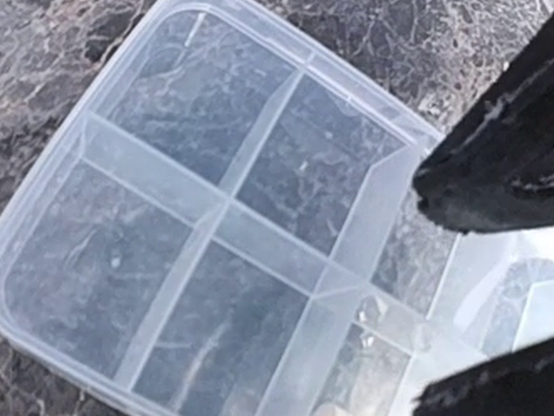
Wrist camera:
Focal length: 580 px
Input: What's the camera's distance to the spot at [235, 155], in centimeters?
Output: 10.7 cm
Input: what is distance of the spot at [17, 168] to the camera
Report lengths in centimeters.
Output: 9.2 cm
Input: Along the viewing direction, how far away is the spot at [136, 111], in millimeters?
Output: 102 mm
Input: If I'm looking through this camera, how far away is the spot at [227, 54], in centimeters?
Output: 11.2 cm
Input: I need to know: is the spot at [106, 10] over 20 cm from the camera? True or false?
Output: false
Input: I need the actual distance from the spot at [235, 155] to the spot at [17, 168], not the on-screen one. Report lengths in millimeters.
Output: 40 mm
